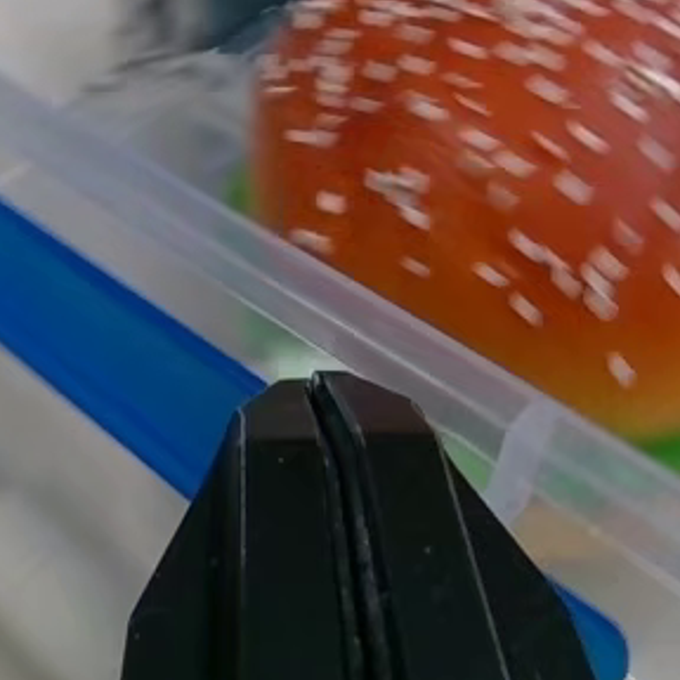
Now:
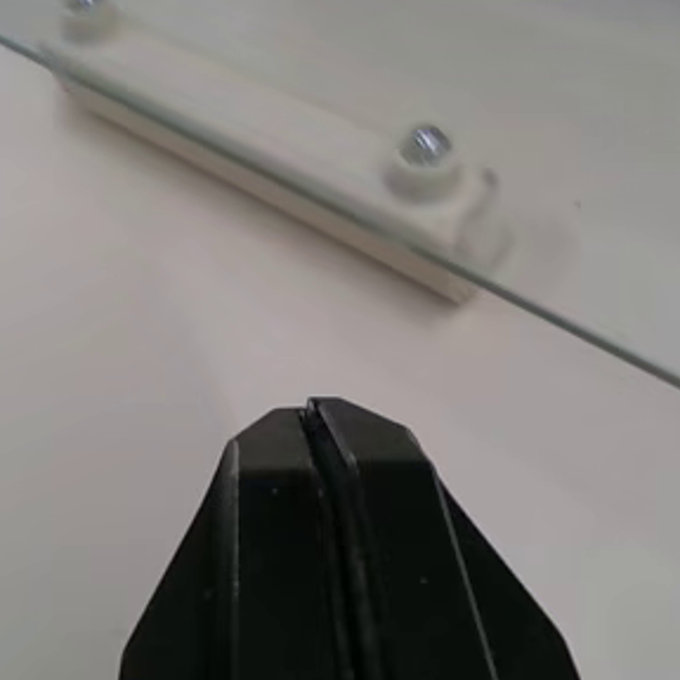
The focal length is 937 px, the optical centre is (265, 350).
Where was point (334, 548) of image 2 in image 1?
on the gripper
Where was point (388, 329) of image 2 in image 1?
out of view
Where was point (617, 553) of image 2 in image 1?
out of view
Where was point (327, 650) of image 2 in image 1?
on the gripper
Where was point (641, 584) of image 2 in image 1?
out of view
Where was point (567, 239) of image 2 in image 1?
out of view
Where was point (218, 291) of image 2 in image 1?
out of view
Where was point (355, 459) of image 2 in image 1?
on the gripper
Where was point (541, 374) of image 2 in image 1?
out of view
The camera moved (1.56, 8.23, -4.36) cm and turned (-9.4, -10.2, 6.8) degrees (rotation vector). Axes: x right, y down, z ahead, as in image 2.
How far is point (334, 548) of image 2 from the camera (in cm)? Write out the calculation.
Same point in image 1: it moves with the camera, so can't triangulate
Depth by eye ≈ 6.8 cm
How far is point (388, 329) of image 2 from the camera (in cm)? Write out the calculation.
Same point in image 1: out of view, so can't triangulate
Depth by eye ≈ 17.0 cm
